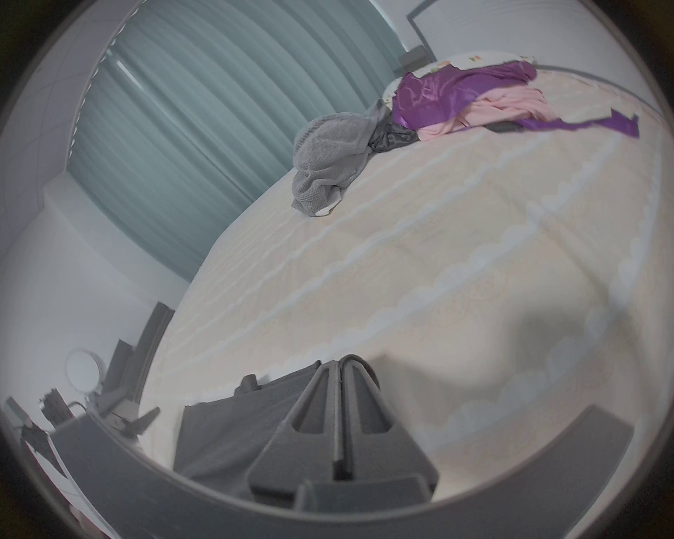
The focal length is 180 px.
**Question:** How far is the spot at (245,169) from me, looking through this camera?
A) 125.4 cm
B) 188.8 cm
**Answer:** A

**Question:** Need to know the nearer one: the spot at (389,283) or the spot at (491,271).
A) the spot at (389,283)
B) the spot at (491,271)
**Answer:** B

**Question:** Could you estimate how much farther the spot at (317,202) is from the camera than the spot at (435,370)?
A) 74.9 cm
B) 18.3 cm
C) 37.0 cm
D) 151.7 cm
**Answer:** B

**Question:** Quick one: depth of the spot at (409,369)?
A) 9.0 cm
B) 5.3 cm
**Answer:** A

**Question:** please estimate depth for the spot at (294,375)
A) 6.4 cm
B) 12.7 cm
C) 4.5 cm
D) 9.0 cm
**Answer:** B

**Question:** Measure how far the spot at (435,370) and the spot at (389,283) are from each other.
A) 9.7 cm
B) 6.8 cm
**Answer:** B

